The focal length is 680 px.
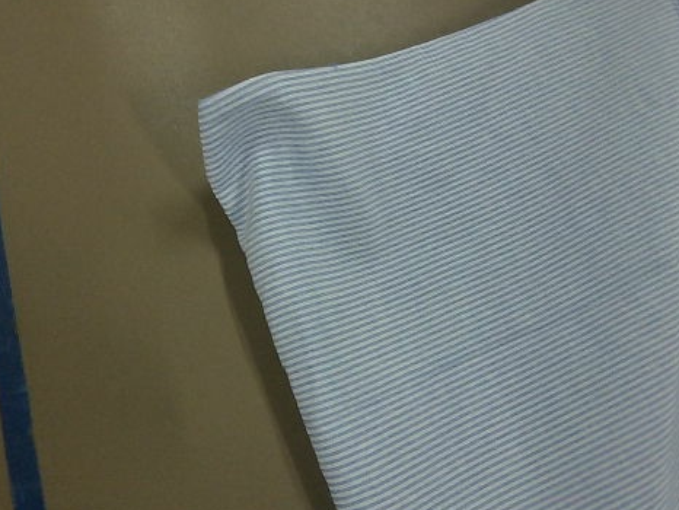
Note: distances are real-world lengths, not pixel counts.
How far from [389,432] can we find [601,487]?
87 mm

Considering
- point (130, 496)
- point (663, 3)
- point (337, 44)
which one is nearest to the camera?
point (130, 496)

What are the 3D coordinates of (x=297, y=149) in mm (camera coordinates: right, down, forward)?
(-16, -41, 263)

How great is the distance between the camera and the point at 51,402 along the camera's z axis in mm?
241

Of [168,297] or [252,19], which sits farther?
[252,19]

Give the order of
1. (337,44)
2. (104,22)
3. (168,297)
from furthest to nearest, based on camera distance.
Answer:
(337,44) → (104,22) → (168,297)

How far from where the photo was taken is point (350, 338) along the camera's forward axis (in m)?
0.254

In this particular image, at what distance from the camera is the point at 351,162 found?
27.1cm

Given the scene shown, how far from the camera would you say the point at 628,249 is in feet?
1.003

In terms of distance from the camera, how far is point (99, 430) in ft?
0.796

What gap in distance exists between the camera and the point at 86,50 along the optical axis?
0.913 feet

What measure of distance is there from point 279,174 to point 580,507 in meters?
0.171

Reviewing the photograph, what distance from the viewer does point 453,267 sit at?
27.9cm

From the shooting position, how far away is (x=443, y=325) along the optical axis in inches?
10.67

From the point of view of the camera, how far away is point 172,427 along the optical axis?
0.815 feet

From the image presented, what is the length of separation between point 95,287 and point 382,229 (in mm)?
113

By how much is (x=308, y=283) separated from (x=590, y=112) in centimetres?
16.7

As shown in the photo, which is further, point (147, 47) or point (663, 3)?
point (663, 3)

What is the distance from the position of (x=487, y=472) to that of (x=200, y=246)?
0.140 meters

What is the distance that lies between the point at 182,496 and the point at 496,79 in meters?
0.219

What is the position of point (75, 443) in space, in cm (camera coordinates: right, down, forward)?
(-9.4, 6.7, 24.0)

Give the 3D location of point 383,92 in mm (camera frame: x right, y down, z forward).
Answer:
(19, -69, 287)

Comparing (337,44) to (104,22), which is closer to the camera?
(104,22)
